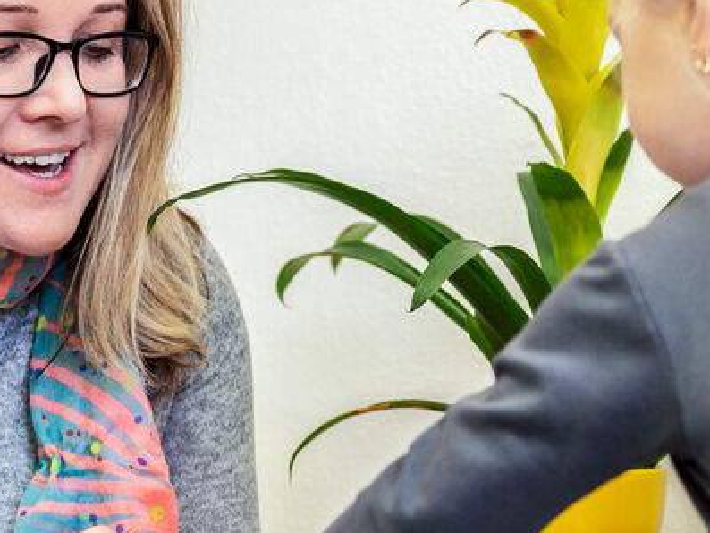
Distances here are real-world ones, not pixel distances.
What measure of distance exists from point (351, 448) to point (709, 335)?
4.99 feet

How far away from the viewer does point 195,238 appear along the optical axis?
1.73 metres

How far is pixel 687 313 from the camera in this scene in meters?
0.79

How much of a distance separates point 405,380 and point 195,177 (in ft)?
1.75

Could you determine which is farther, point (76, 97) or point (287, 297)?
point (287, 297)

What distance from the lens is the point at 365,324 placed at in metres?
2.27

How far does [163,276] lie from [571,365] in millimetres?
868

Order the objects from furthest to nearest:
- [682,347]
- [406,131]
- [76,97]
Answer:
1. [406,131]
2. [76,97]
3. [682,347]

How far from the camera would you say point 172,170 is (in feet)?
8.20

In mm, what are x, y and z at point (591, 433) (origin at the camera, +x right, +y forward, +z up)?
(104, 806, -74)

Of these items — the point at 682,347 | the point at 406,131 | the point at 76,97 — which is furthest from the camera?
the point at 406,131

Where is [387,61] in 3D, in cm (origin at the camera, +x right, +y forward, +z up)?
(4, 226, 25)

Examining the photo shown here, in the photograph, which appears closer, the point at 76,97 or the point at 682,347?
the point at 682,347

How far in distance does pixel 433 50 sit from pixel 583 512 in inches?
31.8

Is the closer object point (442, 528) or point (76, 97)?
point (442, 528)

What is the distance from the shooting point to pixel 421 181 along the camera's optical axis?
220 centimetres

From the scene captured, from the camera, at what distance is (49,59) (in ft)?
4.76

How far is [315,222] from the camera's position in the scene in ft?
7.86

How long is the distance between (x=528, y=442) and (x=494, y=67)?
1346 mm

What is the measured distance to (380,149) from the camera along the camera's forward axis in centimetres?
226

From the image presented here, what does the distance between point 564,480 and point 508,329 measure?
890 millimetres

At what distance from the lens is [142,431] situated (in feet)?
5.06

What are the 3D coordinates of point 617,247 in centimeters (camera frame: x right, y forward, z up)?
(12, 82, 1)
